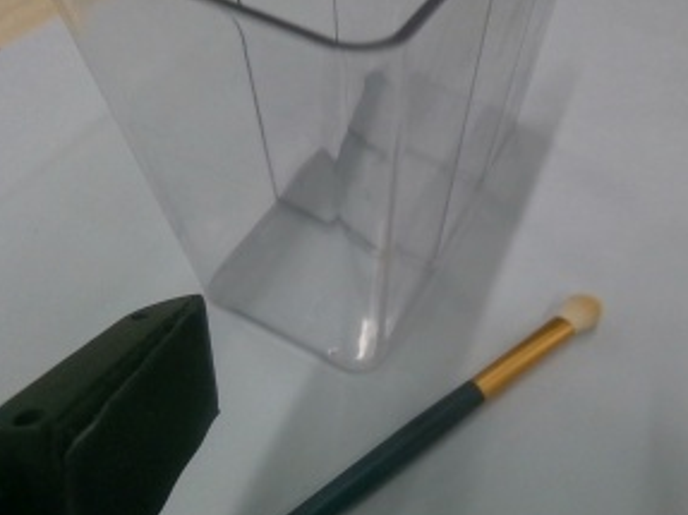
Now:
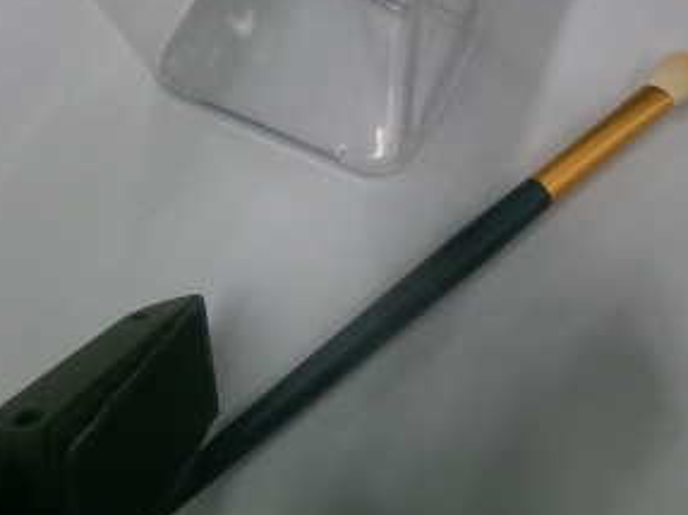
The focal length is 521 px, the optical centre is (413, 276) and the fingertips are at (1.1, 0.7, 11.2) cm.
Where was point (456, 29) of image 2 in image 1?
[421, 269]
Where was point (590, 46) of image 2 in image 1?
[517, 286]
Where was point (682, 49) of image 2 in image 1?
[581, 292]
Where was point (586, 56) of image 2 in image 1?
[514, 293]
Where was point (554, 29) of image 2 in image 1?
[492, 273]
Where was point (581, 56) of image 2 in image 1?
[510, 293]
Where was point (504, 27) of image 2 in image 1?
[456, 270]
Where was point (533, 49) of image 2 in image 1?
[476, 286]
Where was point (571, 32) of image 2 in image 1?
[504, 275]
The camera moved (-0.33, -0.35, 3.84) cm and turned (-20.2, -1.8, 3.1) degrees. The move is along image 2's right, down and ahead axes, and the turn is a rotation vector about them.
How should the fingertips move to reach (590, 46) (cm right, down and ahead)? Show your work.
Same point in image 1: (517, 286)
Lens distortion: small
With the camera's turn undone = (517, 286) rotated by (20.2, 1.8, -3.1) degrees = (536, 88)
Disparity in x = 536 − 590 = -54 px
Pixels from centre = 536 − 413 = 123 px
Depth = (focal length × move right − pixels from centre × move ahead) / disparity = (521 × (-0.33) − 123 × 3.84) / (-54) = (-171.93 − 472.32) / (-54) = -644.25 / (-54) = 11.9 cm
Right of the camera = (x − centre x) × depth / focal length = (590 − 413) × 11.9 / 521 = 4.0 cm
Down from the camera = (y − centre y) × depth / focal length = (46 − 276) × 11.9 / 521 = -5.3 cm
From the fingertips = (right, down, depth) − fingertips = (4.0, -5.3, 11.9) − (1.1, 0.7, 11.2) = (2.9, -6.0, 0.7) cm
Between the fingers? no
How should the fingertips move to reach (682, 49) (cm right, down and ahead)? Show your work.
Same point in image 1: (581, 292)
Lens distortion: small
With the camera's turn undone = (581, 292) rotated by (20.2, 1.8, -3.1) degrees = (605, 91)
Disparity in x = 605 − 682 = -77 px
Pixels from centre = 605 − 413 = 192 px
Depth = (focal length × move right − pixels from centre × move ahead) / disparity = (521 × (-0.33) − 192 × 3.84) / (-77) = (-171.93 − 737.28) / (-77) = -909.21 / (-77) = 11.8 cm
Right of the camera = (x − centre x) × depth / focal length = (682 − 413) × 11.8 / 521 = 6.1 cm
Down from the camera = (y − centre y) × depth / focal length = (49 − 276) × 11.8 / 521 = -5.1 cm
From the fingertips = (right, down, depth) − fingertips = (6.1, -5.1, 11.8) − (1.1, 0.7, 11.2) = (5.0, -5.8, 0.6) cm
Between the fingers? no
